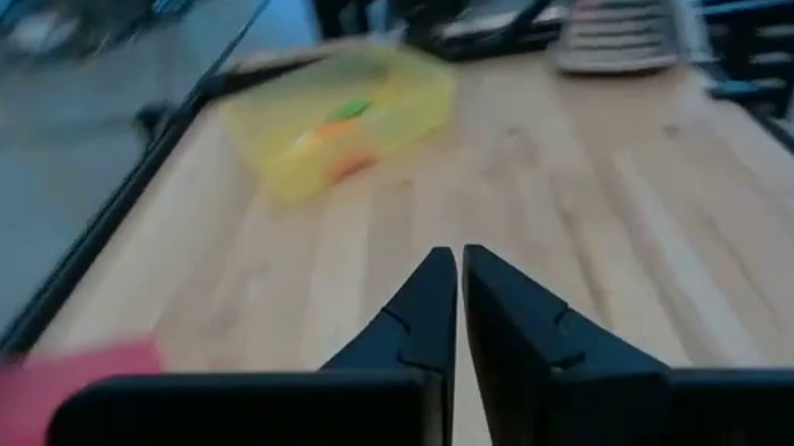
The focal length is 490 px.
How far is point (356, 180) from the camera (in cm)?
57.2
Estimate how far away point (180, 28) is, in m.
4.157
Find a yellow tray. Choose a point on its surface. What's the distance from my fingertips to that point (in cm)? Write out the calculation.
Where the fingertips would meet: at (453, 264), depth: about 11.0 cm
Yellow tray: at (367, 124), depth: about 55.9 cm
Forward = object depth - fingertip depth = 55.9 - 11.0 = 44.9 cm
Right of the fingertips: about -5.6 cm
Down from the fingertips: about -8.0 cm
Total distance = sqrt(forward^2 + right^2 + down^2) = sqrt(44.9^2 + (-5.6)^2 + (-8.0)^2) = 45.9 cm
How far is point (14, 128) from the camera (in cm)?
319.2
